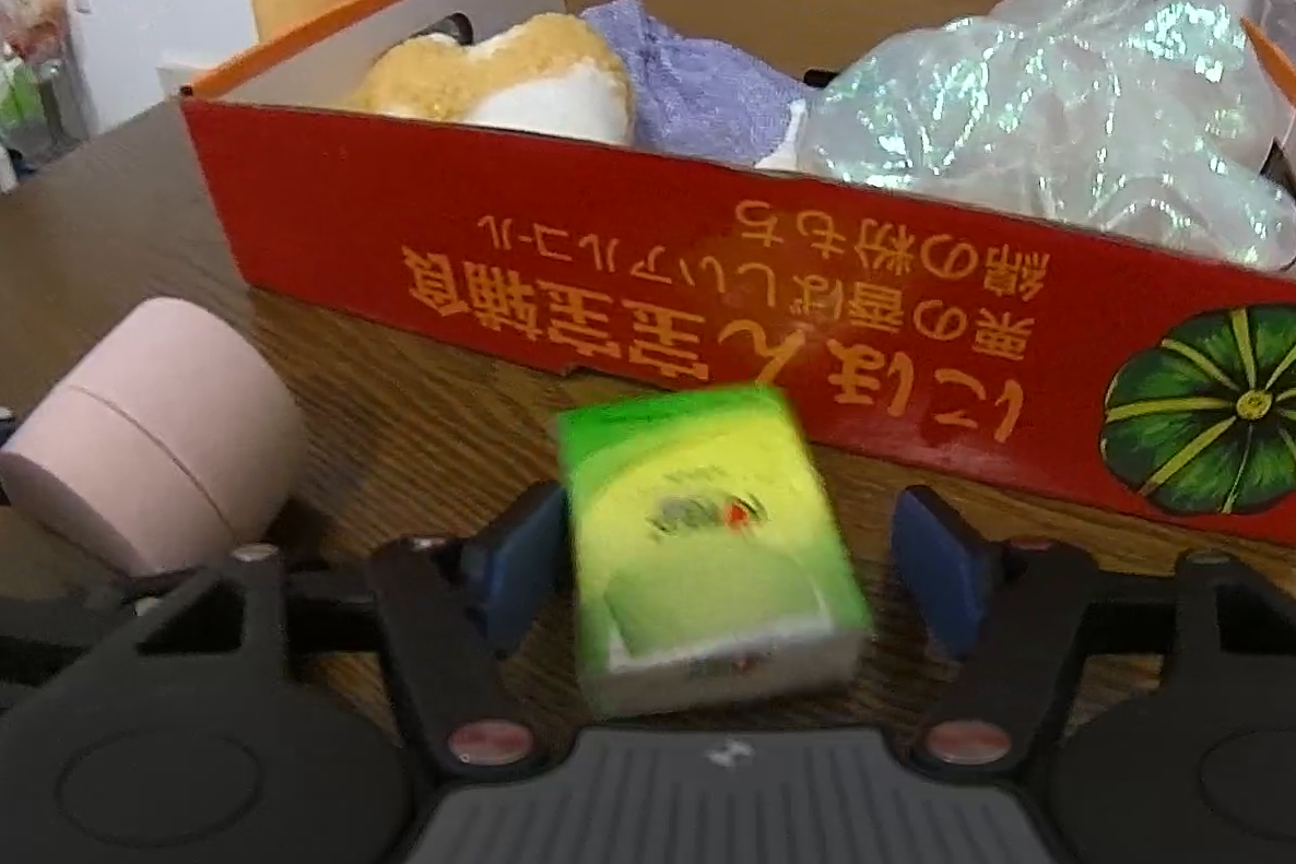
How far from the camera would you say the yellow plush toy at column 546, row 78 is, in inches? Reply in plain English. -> Relative to the camera, the yellow plush toy at column 546, row 78 sits at a depth of 9.3 inches.
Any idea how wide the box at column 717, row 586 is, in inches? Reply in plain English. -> To grasp the box at column 717, row 586, the gripper must open about 1.7 inches.
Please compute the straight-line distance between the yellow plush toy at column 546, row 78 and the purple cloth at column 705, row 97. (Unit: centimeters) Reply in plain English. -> Measured point to point, the yellow plush toy at column 546, row 78 and the purple cloth at column 705, row 97 are 8.7 centimeters apart.
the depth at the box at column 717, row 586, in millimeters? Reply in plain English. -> Looking through the camera, the box at column 717, row 586 is about 121 millimeters away.
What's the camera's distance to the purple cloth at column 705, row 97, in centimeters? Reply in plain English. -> In camera coordinates, the purple cloth at column 705, row 97 has a depth of 30.9 centimeters.
